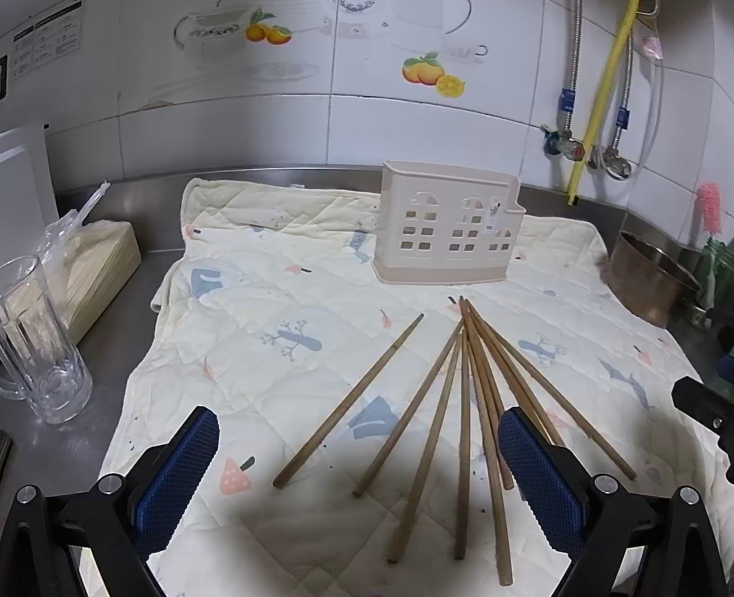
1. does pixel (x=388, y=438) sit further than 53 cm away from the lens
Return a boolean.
False
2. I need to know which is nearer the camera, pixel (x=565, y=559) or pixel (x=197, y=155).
pixel (x=565, y=559)
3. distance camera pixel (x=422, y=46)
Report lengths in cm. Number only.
40.5
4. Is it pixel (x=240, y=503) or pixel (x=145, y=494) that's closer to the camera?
pixel (x=145, y=494)
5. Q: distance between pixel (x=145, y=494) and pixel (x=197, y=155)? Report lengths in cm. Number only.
50.6
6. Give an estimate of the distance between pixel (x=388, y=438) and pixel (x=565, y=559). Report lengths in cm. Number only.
16.7
